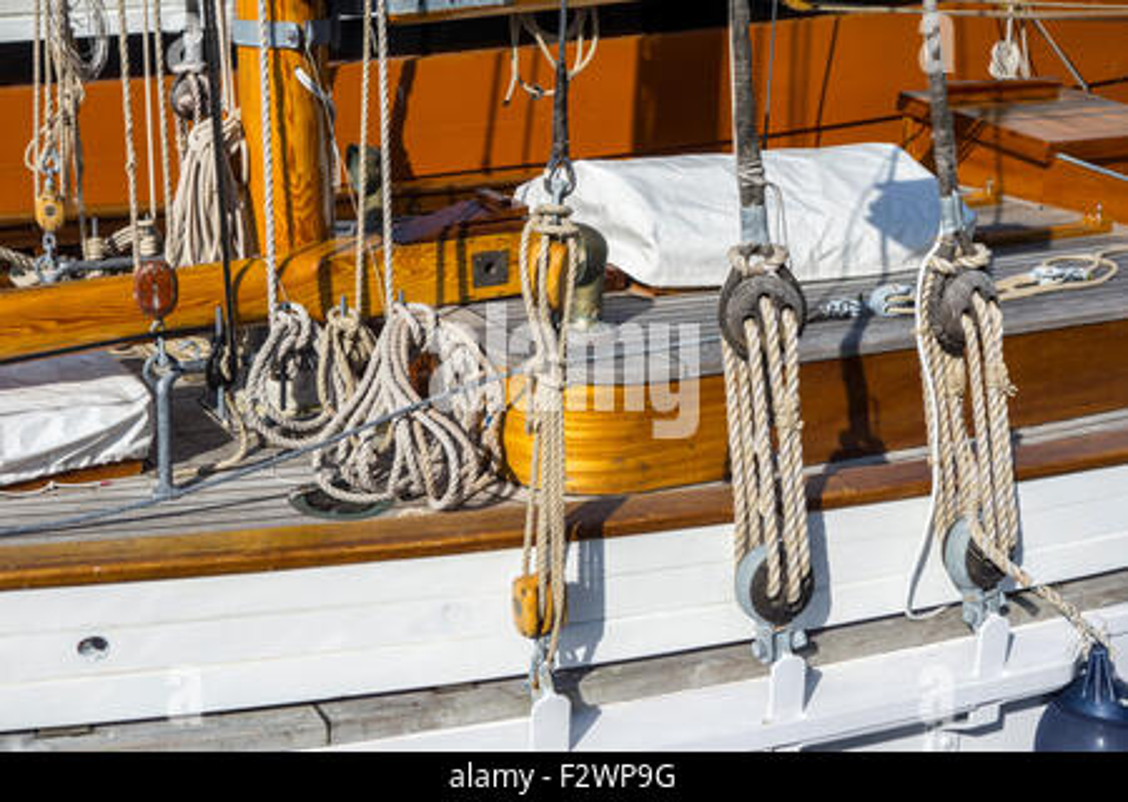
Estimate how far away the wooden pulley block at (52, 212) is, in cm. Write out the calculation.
Opposite edges: (48, 192), (48, 233)
True size: about 13.1 cm
Apparent size = 233 - 192 = 41 px
Focal length: about 2940 px
Depth = focal length * true size / apparent size = 2940 * 13.1 / 41 = 939.4 cm
